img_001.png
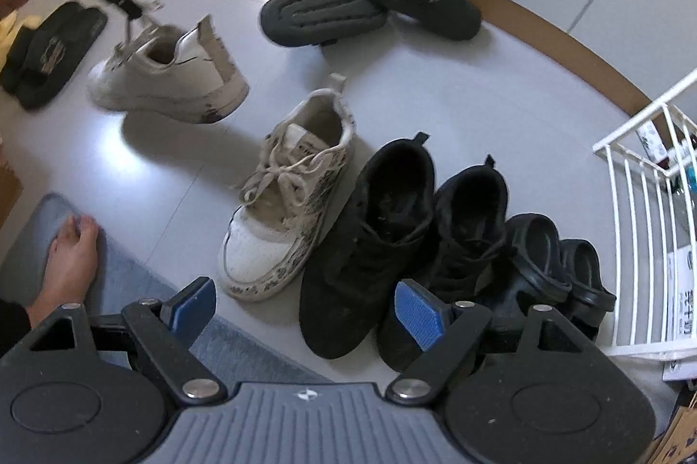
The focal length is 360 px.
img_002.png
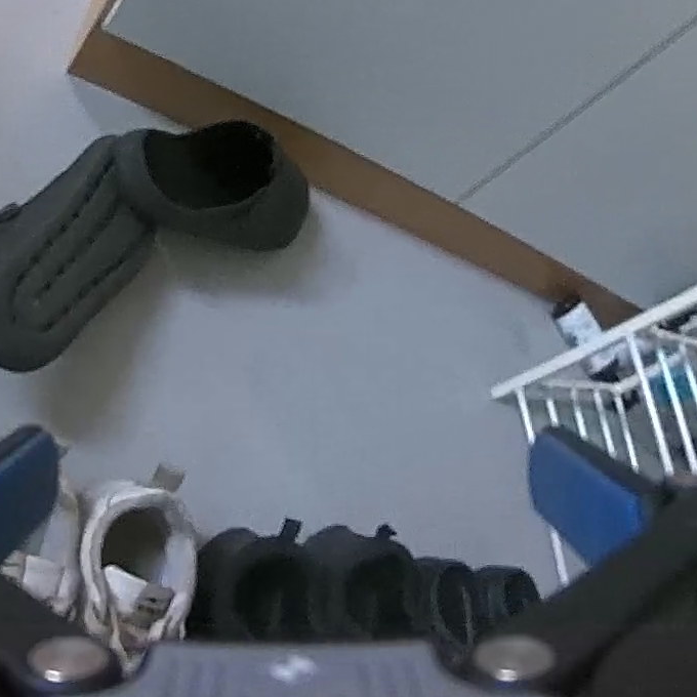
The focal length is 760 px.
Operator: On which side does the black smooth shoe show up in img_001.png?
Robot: right
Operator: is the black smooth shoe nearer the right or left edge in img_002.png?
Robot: left
